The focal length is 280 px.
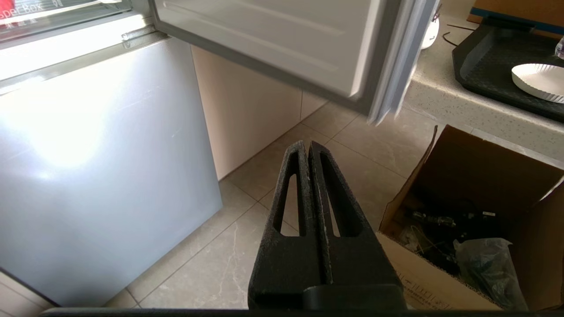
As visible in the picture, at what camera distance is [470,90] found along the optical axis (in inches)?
17.05

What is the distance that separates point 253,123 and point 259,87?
16.5 cm

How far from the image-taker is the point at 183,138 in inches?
34.84

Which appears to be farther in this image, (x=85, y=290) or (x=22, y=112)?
(x=85, y=290)

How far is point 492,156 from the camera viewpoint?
3.578 feet

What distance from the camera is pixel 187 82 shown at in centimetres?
79.4

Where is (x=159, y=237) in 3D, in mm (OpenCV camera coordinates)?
(-447, 282, 1020)

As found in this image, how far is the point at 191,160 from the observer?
95.4 centimetres

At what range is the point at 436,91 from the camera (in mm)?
446

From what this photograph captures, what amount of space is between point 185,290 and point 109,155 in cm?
58.7

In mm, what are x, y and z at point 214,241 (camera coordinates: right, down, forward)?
(-281, 334, 1152)

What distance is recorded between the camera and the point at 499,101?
0.413m

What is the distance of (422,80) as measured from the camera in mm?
456

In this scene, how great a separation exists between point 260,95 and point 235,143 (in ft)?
0.782

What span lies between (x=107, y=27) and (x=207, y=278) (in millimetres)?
865

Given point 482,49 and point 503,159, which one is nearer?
point 482,49

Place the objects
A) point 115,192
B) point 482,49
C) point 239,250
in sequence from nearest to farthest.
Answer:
point 482,49, point 115,192, point 239,250
